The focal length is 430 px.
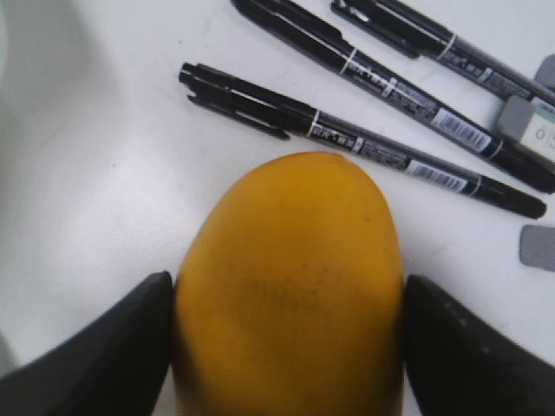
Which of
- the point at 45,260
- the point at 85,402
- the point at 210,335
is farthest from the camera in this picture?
the point at 45,260

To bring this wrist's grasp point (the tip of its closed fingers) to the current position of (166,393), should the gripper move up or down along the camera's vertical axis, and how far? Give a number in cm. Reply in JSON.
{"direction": "down", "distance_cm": 2.9}

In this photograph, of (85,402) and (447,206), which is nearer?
(85,402)

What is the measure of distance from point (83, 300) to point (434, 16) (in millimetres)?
156

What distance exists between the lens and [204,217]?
14.5 centimetres

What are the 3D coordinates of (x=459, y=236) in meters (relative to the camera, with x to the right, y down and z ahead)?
(0.064, 0.015, 0.151)

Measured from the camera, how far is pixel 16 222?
0.459 feet

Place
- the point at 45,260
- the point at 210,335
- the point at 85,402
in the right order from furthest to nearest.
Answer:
the point at 45,260
the point at 210,335
the point at 85,402

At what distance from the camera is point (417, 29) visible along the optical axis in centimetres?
14.9

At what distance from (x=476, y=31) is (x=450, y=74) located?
0.060ft

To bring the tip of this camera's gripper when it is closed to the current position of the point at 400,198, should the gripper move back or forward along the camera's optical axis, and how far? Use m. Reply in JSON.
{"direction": "forward", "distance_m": 0.030}

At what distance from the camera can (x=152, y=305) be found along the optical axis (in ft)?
0.33

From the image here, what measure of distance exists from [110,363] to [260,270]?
0.03 metres

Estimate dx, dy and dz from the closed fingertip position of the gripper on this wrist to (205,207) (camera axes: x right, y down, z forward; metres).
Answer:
(-0.027, -0.030, 0.025)

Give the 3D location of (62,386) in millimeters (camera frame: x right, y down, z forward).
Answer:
(-34, 31, 68)

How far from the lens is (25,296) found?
13.9cm

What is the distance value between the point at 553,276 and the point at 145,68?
161 mm

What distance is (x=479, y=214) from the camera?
0.15 metres

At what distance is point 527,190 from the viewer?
6.21 inches

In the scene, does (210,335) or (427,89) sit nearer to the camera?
(210,335)

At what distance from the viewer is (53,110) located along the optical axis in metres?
0.14

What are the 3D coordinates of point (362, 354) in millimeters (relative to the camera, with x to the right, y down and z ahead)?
(18, 34, 91)

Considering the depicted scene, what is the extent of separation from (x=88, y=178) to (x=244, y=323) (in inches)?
3.28

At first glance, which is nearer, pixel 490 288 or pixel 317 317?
pixel 317 317

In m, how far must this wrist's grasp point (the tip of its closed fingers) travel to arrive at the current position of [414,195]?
0.07

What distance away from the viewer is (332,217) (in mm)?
100

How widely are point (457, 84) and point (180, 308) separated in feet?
0.40
